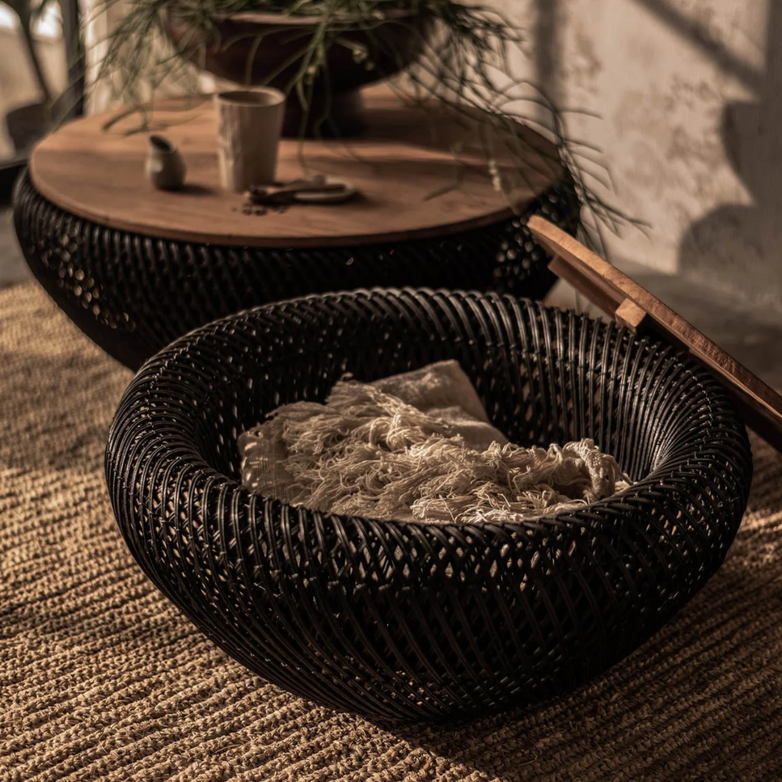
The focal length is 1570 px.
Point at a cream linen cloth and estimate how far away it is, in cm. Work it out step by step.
Location: (416, 454)
Edge pixels: (238, 441), (623, 477)
Size in the image = sqrt((623 - 238)**2 + (477 - 441)**2) = 387 px
Physical size ~ 43.5 cm
Depth = focal length * physical size / size in the image = 1570 * 43.5 / 387 = 176.5 cm
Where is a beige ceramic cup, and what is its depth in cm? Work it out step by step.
Location: (248, 136)
Edge pixels: (242, 192), (254, 89)
Size in the image = sqrt((254 - 242)**2 + (192 - 89)**2) = 104 px
Physical size ~ 14.0 cm
Depth = focal length * physical size / size in the image = 1570 * 14.0 / 104 = 211.3 cm
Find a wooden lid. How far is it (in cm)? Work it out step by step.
Location: (217, 212)
Edge pixels: (31, 171), (556, 179)
Size in the image = sqrt((556 - 31)**2 + (179 - 171)**2) = 525 px
Physical size ~ 73.2 cm
Depth = focal length * physical size / size in the image = 1570 * 73.2 / 525 = 218.9 cm
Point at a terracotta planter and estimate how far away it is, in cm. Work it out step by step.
Location: (285, 52)
Edge pixels: (171, 40), (408, 65)
Size in the image = sqrt((408 - 171)**2 + (65 - 40)**2) = 238 px
Physical size ~ 34.4 cm
Depth = focal length * physical size / size in the image = 1570 * 34.4 / 238 = 226.9 cm
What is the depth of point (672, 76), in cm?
277.9
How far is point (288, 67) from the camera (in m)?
2.27
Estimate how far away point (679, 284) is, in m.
2.90
